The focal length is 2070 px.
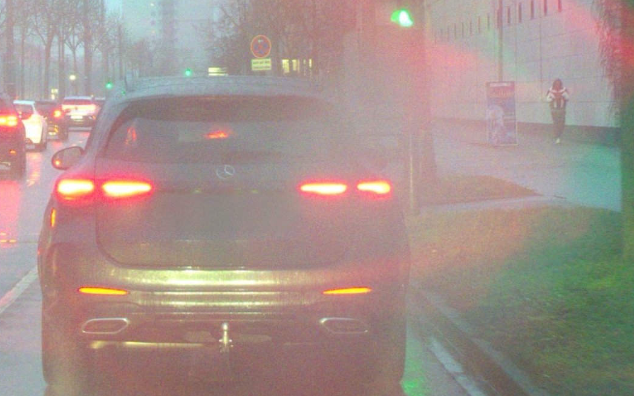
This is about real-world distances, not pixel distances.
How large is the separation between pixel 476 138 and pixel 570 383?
1.32m

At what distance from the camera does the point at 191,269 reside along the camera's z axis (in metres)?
9.53

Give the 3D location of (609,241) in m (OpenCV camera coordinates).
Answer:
(2.59, 0.38, 18.43)

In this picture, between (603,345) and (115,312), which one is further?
(603,345)

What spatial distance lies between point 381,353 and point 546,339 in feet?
7.88

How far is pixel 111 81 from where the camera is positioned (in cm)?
953

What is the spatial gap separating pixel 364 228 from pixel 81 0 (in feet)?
5.50

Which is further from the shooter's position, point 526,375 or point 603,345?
point 603,345

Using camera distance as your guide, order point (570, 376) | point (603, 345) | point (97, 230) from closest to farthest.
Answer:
point (97, 230) → point (570, 376) → point (603, 345)

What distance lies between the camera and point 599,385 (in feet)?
32.5

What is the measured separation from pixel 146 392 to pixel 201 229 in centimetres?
78

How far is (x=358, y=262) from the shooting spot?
9.60 metres

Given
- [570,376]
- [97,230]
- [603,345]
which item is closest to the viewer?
[97,230]

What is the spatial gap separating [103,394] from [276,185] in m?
1.25

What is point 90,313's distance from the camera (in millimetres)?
9542

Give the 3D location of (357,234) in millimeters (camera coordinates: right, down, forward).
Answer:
(188, 166, 9613)

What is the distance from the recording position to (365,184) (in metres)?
9.61

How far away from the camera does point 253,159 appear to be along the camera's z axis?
9.58 meters

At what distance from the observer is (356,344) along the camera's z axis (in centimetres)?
956

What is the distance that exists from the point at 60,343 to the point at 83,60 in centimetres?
130

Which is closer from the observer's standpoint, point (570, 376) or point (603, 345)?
point (570, 376)

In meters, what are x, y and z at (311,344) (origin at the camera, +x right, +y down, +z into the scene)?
(-0.02, 0.67, 9.58)

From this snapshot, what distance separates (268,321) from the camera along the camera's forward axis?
9.57 meters
